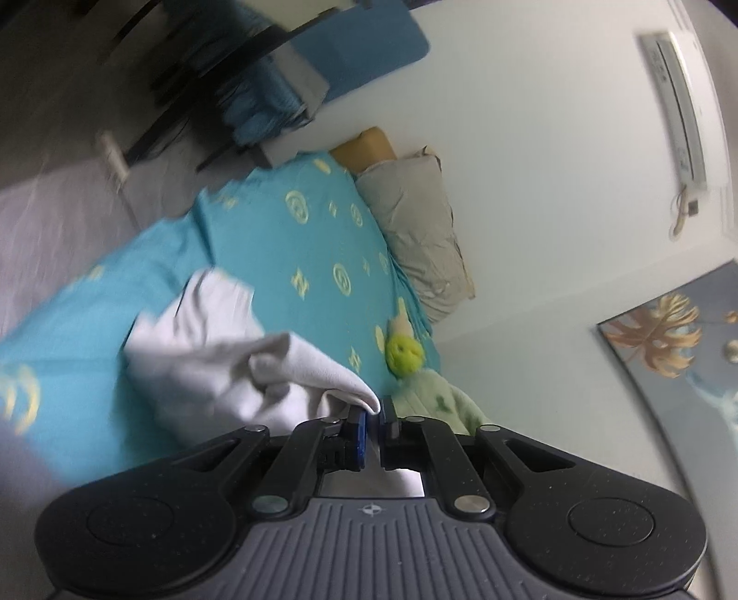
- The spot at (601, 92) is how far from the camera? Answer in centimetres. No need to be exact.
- 101 centimetres.
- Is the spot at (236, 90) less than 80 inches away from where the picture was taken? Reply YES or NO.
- YES.
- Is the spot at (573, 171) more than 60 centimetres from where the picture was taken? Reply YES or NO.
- YES.
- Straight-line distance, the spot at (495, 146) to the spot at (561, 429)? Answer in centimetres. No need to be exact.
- 115 centimetres.
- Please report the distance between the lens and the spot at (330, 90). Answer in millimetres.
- 1132 millimetres.
